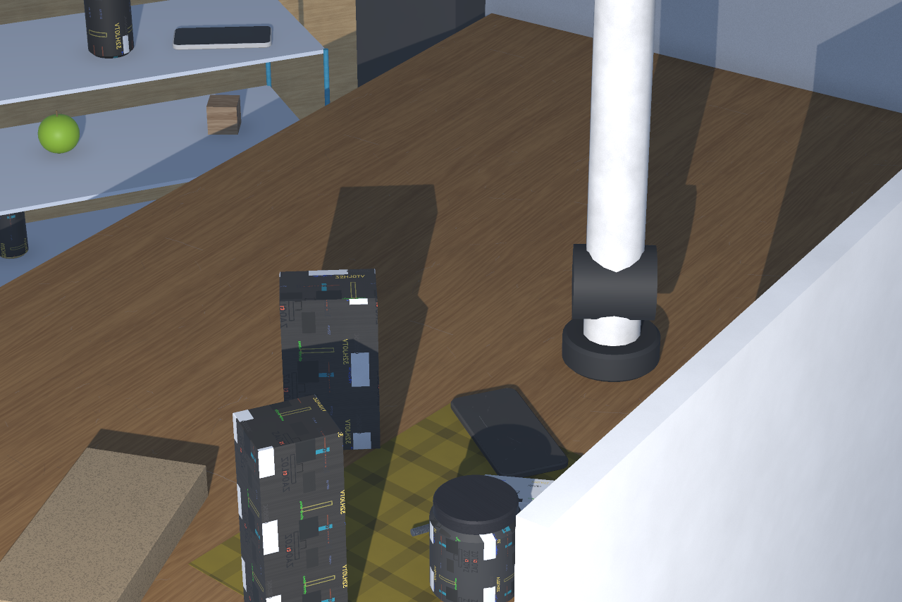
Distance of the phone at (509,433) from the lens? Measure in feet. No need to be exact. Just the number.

7

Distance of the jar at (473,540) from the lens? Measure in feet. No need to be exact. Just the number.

6

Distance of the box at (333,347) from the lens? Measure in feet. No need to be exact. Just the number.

7

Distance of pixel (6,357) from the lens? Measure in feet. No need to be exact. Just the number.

8

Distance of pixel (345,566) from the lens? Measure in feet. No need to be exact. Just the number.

6

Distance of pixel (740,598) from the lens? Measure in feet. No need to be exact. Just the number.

4

